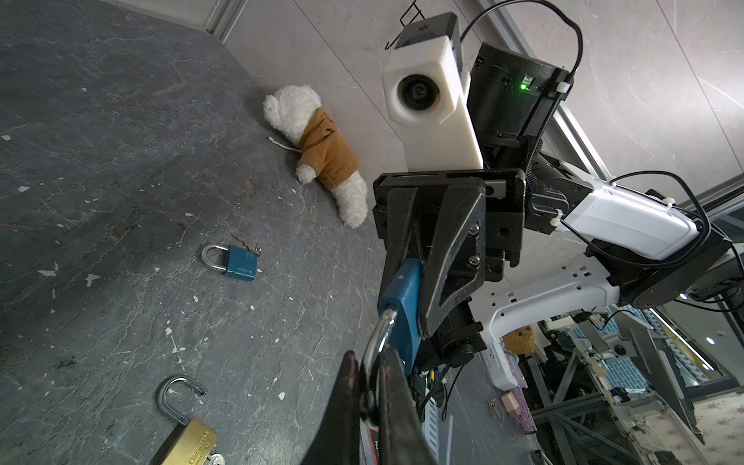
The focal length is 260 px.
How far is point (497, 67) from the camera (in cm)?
19.8
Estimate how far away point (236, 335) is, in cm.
28.2
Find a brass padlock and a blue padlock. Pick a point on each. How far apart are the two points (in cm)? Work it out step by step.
Brass padlock: at (200, 444), depth ≈ 20.9 cm
Blue padlock: at (241, 260), depth ≈ 32.1 cm
Difference in the image plane ≈ 12.4 cm
Depth difference = 32.1 − 20.9 = 11.2 cm
Total distance = √(difference in the image plane² + depth difference²) = √(12.4² + 11.2²) = 16.7 cm
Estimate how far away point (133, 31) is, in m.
0.413
